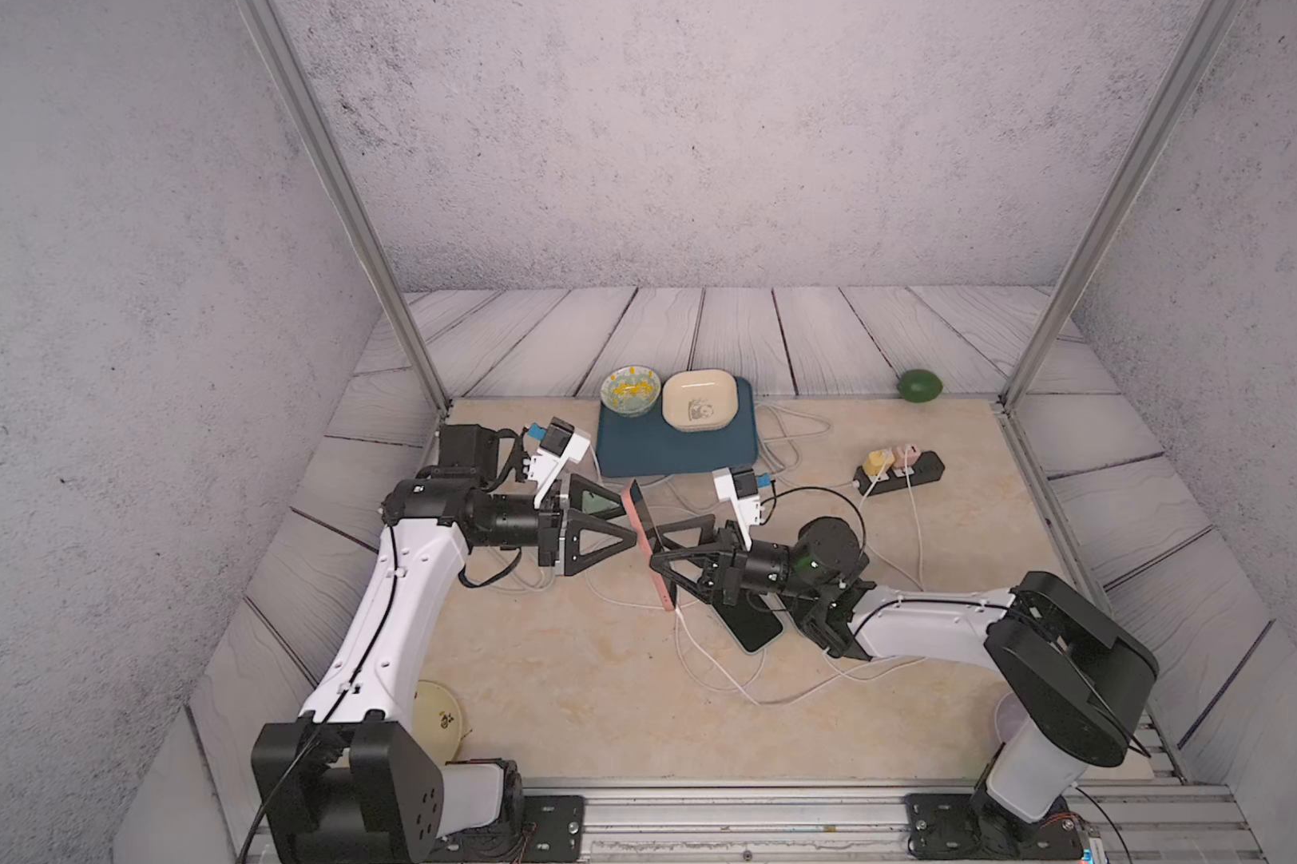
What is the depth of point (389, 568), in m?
0.50
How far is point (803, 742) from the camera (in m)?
0.82
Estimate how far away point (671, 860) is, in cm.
73.5
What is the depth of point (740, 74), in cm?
82.5
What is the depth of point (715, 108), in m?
0.86
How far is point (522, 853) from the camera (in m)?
0.73
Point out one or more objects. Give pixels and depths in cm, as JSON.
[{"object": "pink phone charging cable", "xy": [849, 679], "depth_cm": 86.5}, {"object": "white charging cable", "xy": [749, 670], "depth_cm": 87.9}, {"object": "middle black phone", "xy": [746, 616], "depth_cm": 90.6}, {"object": "black power strip", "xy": [928, 466], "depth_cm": 109.0}, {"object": "blue tray", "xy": [628, 447], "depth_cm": 114.4}, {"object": "yellow round plate", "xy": [436, 719], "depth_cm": 83.0}]
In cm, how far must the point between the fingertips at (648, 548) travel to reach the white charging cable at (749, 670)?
31.4
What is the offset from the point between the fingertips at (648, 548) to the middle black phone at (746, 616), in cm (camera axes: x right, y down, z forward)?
13.0, 14.1, 21.8
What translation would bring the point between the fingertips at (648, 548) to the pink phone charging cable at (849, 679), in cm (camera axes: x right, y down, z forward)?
27.4, 22.0, 17.8
